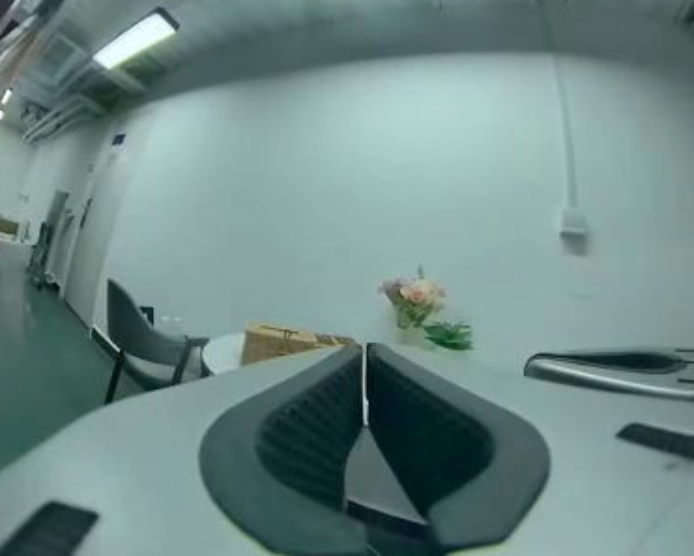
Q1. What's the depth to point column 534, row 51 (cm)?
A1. Roughly 93.4 cm

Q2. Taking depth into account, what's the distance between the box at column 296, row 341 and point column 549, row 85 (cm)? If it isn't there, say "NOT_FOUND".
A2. Roughly 147.1 cm

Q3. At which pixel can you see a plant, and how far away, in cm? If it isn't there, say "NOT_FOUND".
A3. column 449, row 336, 94.7 cm

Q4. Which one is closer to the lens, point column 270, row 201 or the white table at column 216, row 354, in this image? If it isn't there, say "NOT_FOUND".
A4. The white table at column 216, row 354

